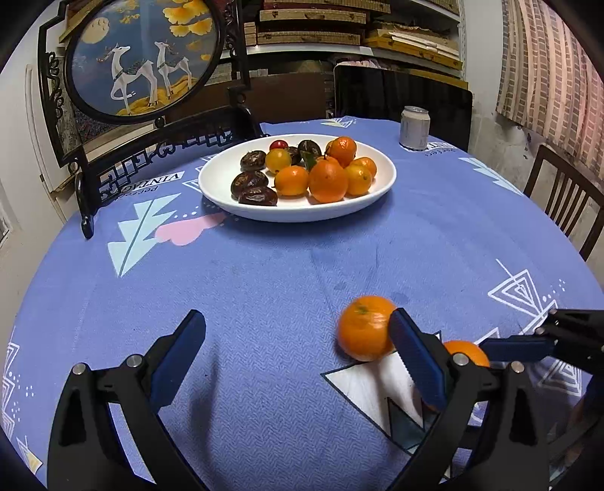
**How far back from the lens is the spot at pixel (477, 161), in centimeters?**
37.5 cm

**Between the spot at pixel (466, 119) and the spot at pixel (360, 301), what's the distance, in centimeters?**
161.5 cm

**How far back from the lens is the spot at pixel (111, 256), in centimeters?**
21.2 cm

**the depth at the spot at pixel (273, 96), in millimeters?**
965 mm

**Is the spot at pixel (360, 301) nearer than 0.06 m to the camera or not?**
No

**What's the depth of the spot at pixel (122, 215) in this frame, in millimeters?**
276 mm

